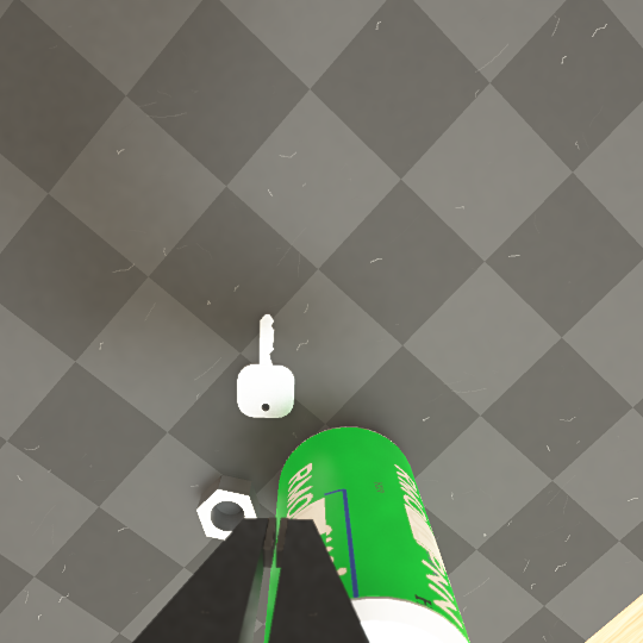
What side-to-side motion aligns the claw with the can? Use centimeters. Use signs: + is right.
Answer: 2.8
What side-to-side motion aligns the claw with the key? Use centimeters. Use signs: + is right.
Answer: -1.6
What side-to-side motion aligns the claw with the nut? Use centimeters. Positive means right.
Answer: -3.5
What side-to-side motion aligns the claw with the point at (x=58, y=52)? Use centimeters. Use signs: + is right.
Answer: -9.5
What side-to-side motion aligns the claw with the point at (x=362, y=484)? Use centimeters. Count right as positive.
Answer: 2.7
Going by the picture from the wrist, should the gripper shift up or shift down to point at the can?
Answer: down
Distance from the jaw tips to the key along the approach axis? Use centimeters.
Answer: 10.8
